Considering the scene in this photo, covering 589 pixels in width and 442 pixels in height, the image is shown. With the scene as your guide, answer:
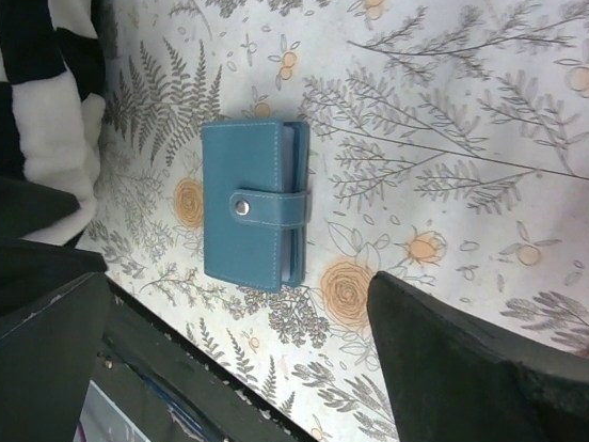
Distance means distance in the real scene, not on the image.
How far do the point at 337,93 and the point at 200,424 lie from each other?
0.290 m

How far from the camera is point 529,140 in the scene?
216 millimetres

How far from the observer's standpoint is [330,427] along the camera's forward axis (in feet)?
0.990

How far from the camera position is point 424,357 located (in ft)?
0.350

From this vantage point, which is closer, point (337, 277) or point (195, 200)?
point (337, 277)

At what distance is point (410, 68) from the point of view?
0.794 feet

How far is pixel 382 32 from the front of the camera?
248 mm

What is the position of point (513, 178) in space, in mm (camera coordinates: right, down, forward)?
(98, -19, 222)

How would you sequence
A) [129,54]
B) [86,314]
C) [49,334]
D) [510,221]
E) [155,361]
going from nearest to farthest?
[49,334] < [86,314] < [510,221] < [129,54] < [155,361]

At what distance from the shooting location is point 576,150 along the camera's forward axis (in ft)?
0.680

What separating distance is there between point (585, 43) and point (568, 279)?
98mm

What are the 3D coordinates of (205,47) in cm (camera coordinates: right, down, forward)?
(-6.4, -12.3, 32.3)

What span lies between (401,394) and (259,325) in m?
0.214

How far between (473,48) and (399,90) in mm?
38

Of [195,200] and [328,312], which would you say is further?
[195,200]

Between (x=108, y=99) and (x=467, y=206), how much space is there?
0.318 m

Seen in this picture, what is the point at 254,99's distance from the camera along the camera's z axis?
30.4 cm

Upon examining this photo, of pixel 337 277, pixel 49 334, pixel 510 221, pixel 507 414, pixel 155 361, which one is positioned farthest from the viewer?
pixel 155 361

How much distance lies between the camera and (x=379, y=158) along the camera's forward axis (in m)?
0.259

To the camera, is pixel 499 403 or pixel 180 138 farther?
pixel 180 138

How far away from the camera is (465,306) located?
0.242 metres

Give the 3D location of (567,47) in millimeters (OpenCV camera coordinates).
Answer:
(111, -71, 204)

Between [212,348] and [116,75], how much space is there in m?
0.248
